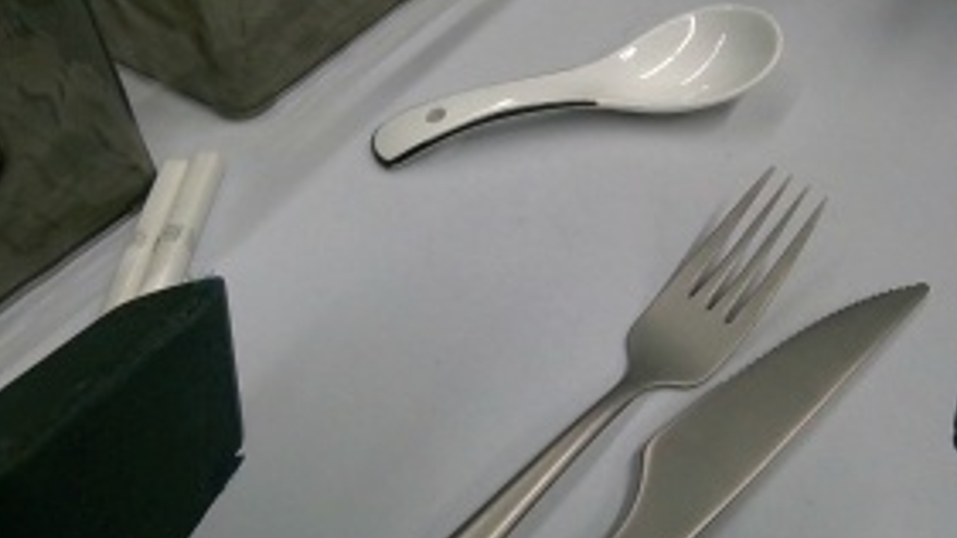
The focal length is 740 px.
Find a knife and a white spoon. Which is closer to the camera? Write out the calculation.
Knife: pixel (733, 430), depth ≈ 16.7 cm
White spoon: pixel (689, 66), depth ≈ 24.5 cm
Depths: 16.7 < 24.5
Answer: knife
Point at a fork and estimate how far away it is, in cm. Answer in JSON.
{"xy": [699, 318], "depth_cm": 18.8}
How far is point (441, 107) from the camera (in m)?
0.22
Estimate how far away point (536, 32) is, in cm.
27.3
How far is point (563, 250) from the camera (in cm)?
20.3
